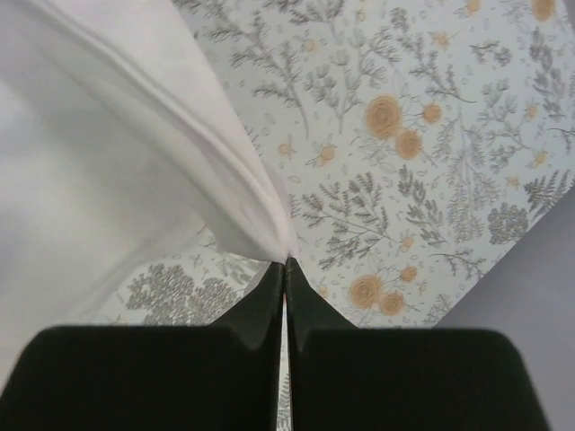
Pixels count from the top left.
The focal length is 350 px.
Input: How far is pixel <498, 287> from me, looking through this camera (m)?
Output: About 0.441 m
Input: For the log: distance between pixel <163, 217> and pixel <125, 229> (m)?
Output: About 0.032 m
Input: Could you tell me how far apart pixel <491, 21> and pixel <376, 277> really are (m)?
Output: About 0.282 m
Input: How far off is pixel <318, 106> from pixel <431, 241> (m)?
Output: About 0.199 m
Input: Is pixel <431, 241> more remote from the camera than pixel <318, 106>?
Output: Yep
